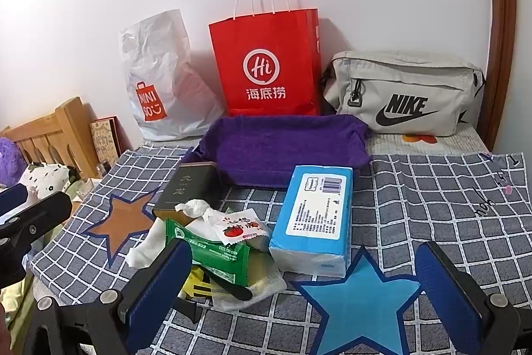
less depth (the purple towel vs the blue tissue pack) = the blue tissue pack
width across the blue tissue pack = 3.6 inches
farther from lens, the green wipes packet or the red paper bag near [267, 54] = the red paper bag
